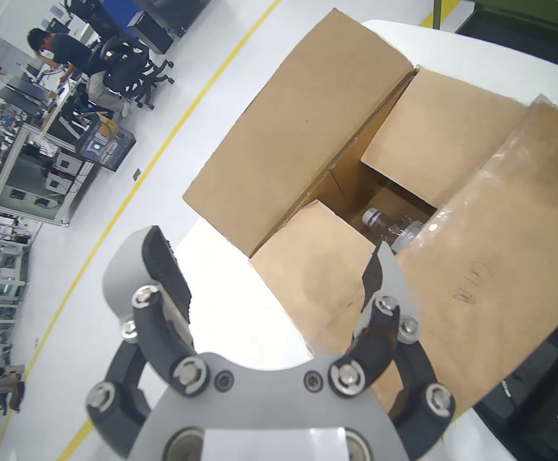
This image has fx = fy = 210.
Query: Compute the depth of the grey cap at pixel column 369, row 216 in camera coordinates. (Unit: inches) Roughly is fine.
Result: 13
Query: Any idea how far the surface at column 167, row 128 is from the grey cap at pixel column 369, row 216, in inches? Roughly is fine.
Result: 97
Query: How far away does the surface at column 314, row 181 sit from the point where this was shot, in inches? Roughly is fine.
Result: 10
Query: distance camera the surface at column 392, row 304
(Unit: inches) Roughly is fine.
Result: 3
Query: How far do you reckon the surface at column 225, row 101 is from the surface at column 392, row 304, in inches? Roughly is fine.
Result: 83
